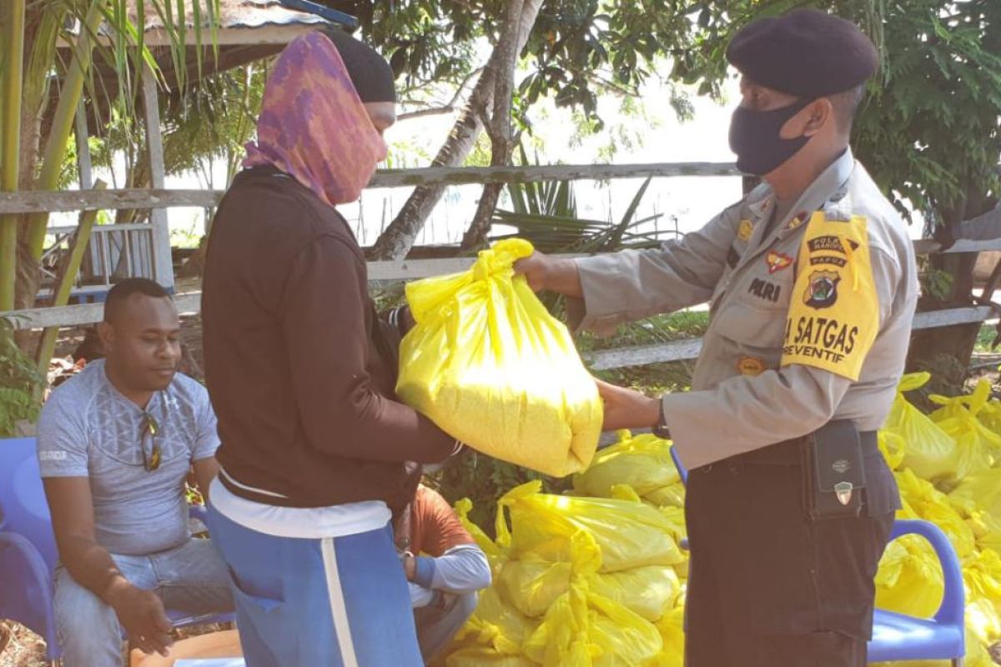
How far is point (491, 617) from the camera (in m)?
3.176
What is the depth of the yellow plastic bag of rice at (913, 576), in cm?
326.2
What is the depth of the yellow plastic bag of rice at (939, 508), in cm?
384.0
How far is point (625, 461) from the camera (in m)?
3.916
